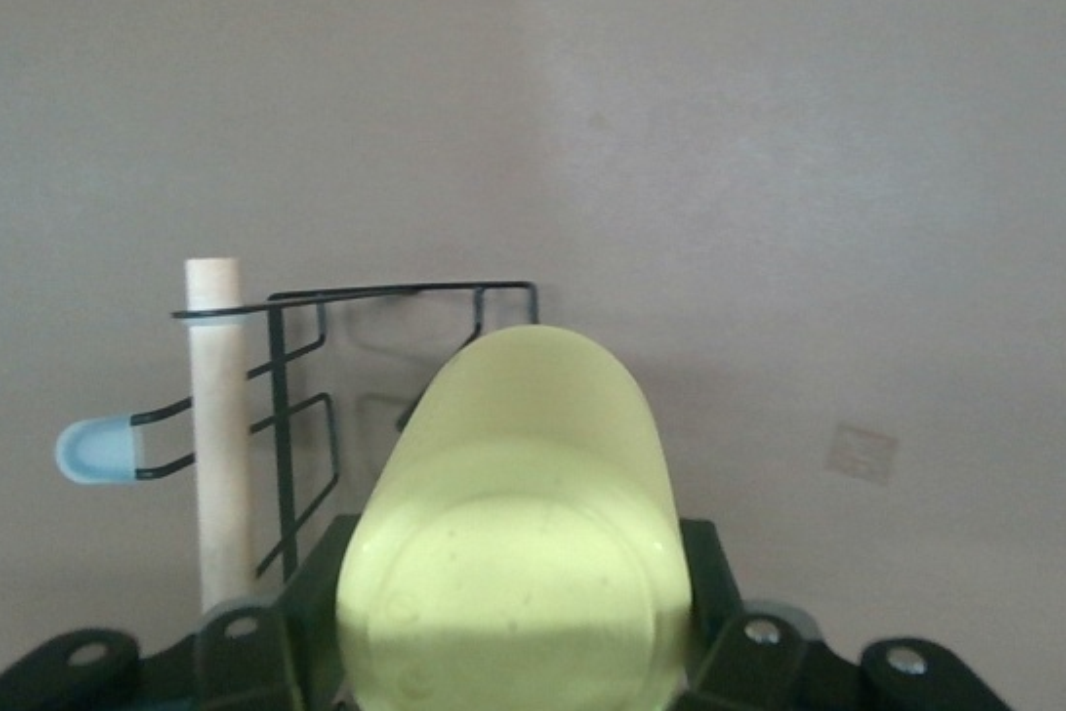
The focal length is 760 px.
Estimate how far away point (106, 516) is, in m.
0.390
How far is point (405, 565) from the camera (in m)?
0.120
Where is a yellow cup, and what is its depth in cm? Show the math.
Pixel: (516, 596)
Endpoints: (354, 535), (678, 535)
Span in pixels = 678 − 354 = 324 px
Actual span ≈ 5.4 cm
Distance from the camera = focal length × actual span / span in pixels = 760 × 5.4 / 324 = 12.7 cm
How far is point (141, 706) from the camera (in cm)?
10.3
